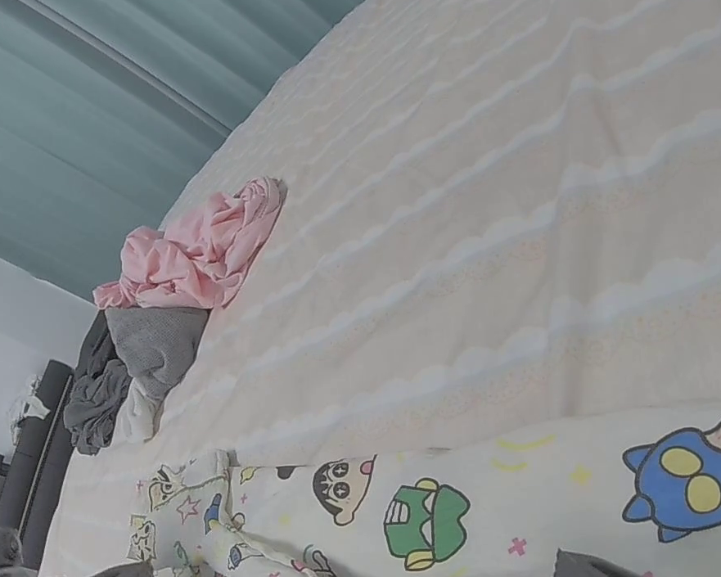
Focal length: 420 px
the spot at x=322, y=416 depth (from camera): 29 centimeters.
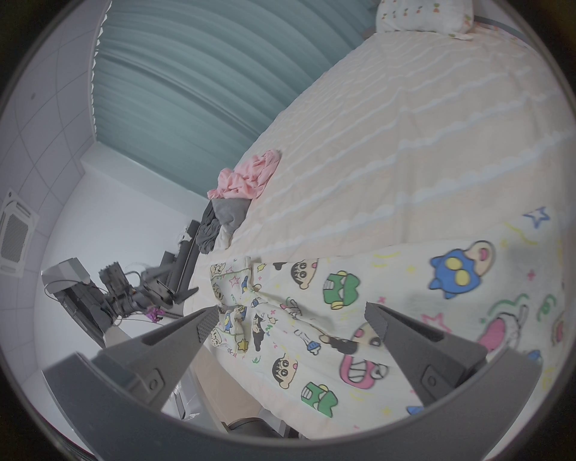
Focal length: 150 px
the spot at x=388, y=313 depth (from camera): 7 centimeters.
